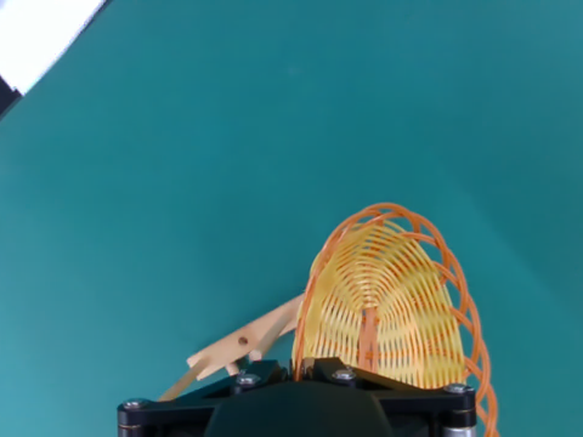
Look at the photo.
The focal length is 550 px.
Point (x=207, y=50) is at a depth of 477 mm.
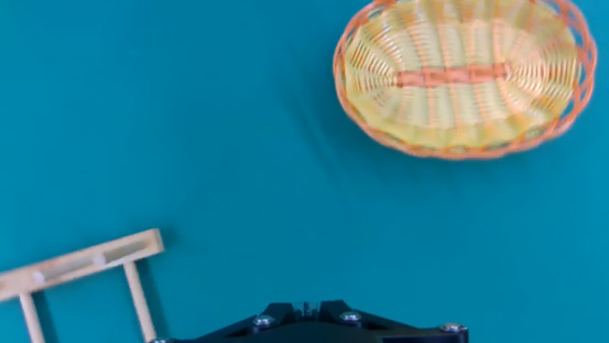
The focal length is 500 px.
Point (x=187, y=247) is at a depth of 460 mm.
